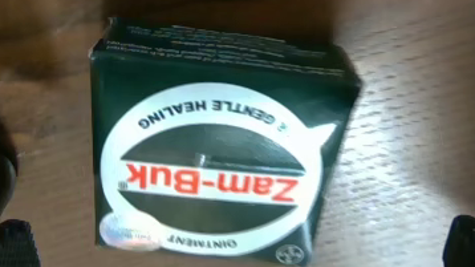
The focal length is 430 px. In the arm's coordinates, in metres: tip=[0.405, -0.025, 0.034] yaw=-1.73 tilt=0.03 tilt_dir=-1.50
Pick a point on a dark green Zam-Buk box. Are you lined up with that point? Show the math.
Dark green Zam-Buk box: pixel (222, 106)
Where the gripper would land: (225, 191)
Offset right in the image ~ -0.001 m
Offset up in the image ~ 0.025 m
Image right, in the arm's axes = (cos(yaw), sin(yaw)) = (cos(-1.73), sin(-1.73)) = (-0.159, -0.987)
Image up, in the arm's axes = (-sin(yaw), cos(yaw)) = (0.987, -0.159)
Move = offset right * image right + offset up * image up = -0.001 * (-0.159, -0.987) + 0.025 * (0.987, -0.159) = (0.025, -0.003) m
Goal = tip + move = (0.405, -0.025) + (0.025, -0.003) = (0.430, -0.028) m
Length of the move = sqrt(0.025**2 + (-0.003)**2) = 0.025 m
Lined up (within 0.02 m)? 0.025 >= 0.02, so no
